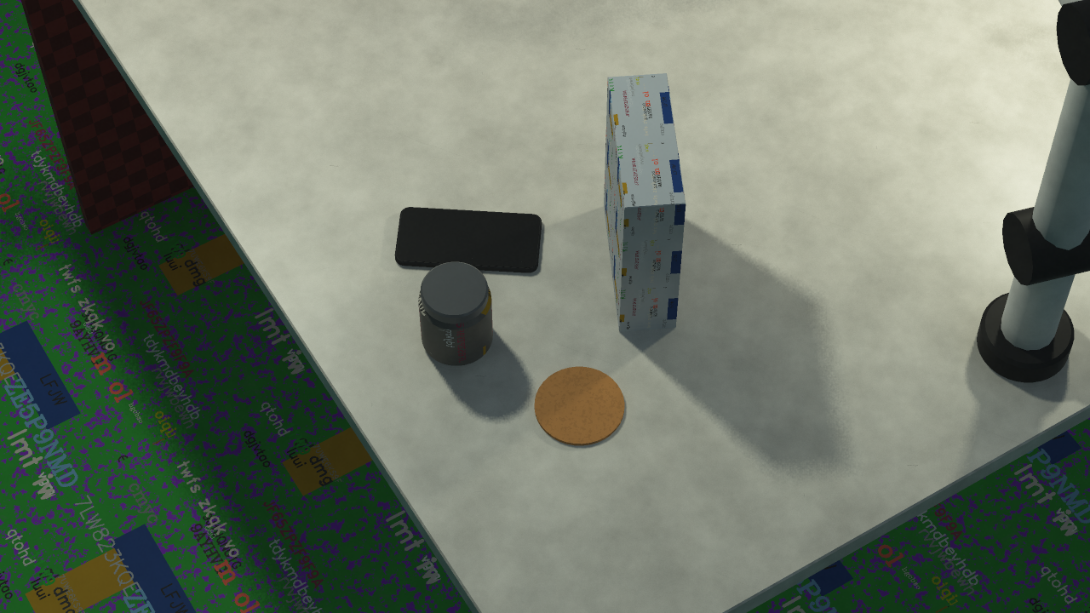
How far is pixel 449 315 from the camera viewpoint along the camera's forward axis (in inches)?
93.45

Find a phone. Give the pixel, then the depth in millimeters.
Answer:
[468,239], 2532 millimeters

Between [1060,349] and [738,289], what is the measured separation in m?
0.344

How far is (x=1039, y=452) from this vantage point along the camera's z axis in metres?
3.257

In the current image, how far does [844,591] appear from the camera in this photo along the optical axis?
123.59 inches

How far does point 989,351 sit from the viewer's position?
2427 mm

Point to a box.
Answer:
(643, 202)

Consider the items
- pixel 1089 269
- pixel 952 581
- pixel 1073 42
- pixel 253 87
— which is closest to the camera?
pixel 1073 42

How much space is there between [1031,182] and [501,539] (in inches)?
28.83

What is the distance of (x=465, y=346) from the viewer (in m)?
2.417

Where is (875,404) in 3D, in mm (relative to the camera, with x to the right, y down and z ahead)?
(344, 102, 2424)

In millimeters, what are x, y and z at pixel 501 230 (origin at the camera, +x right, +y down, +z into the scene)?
(-47, -83, 2538)

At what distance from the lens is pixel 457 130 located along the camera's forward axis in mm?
2625

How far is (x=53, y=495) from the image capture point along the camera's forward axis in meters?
3.223

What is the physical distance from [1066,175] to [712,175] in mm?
510

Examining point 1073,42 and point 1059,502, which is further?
point 1059,502

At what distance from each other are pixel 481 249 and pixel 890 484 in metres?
0.509

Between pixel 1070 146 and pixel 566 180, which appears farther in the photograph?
pixel 566 180

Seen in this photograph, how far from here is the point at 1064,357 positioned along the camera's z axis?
242.0 centimetres
